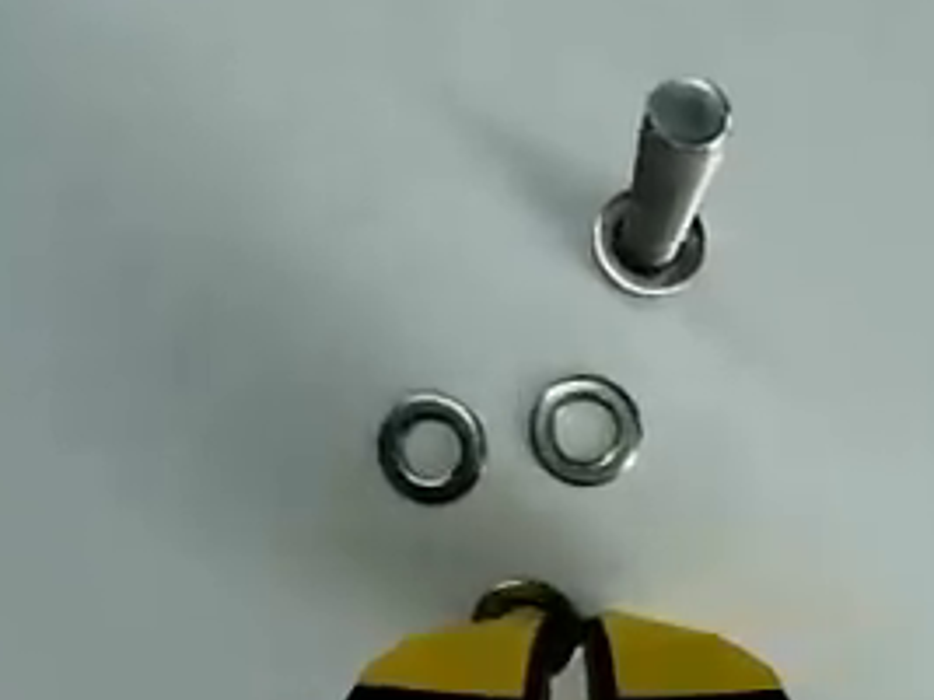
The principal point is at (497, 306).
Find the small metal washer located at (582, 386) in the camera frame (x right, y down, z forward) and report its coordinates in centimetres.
(0.4, 1.7, 12.6)

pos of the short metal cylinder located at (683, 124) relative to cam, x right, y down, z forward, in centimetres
(1.3, -1.7, 7.4)

